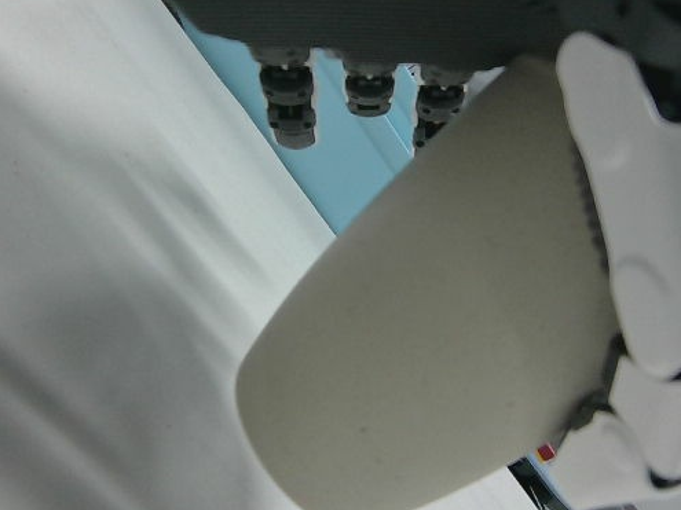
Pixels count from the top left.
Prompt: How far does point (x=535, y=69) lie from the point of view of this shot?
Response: 9.9 cm

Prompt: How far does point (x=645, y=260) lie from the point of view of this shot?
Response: 7.5 cm

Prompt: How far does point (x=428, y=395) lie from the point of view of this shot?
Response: 11.5 cm

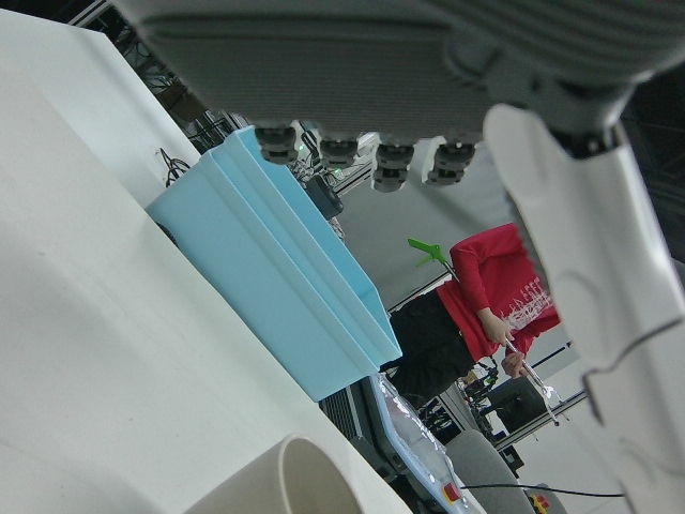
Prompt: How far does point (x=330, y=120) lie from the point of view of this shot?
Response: 9.0 cm

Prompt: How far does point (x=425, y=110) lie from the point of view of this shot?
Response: 8.6 cm

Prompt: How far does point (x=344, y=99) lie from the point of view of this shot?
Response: 8.5 cm

